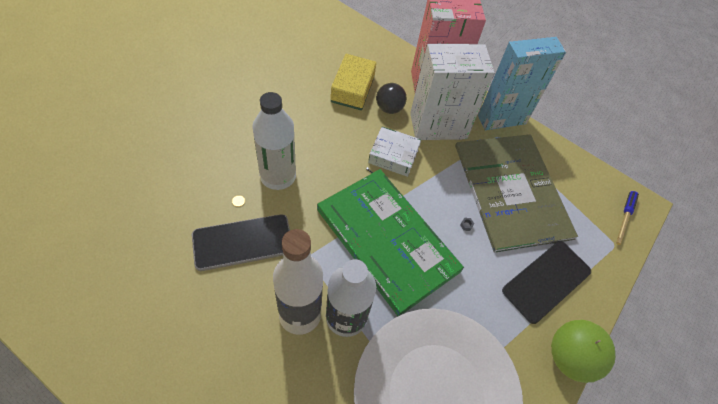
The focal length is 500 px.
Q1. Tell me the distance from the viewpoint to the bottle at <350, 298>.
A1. Around 61.6 centimeters.

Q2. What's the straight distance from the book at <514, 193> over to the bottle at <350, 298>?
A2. Around 39.2 centimeters.

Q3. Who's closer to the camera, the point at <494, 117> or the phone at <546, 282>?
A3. The phone at <546, 282>.

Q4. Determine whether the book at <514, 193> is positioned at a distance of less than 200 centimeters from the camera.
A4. Yes.

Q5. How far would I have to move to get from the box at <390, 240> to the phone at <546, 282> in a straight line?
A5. Around 25.4 centimeters.

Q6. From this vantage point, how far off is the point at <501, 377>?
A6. Around 69.5 centimeters.

